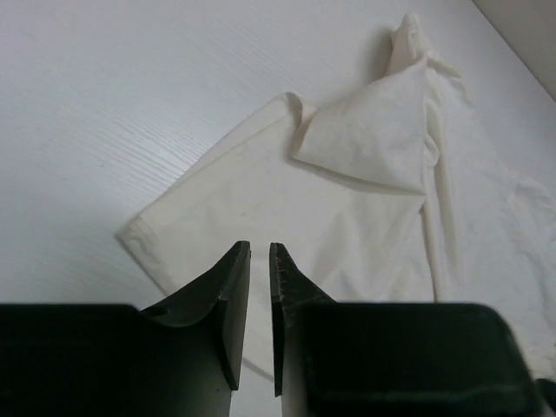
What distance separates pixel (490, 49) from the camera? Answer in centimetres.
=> I'd say 45.4 cm.
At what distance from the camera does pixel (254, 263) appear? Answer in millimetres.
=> Close to 287 mm.
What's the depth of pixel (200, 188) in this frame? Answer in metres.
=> Approximately 0.270 m.
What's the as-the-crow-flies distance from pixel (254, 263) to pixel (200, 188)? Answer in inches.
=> Somewhere around 3.0 in.
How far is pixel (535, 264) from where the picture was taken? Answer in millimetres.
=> Roughly 470 mm from the viewpoint.
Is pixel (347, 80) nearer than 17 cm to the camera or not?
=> nope
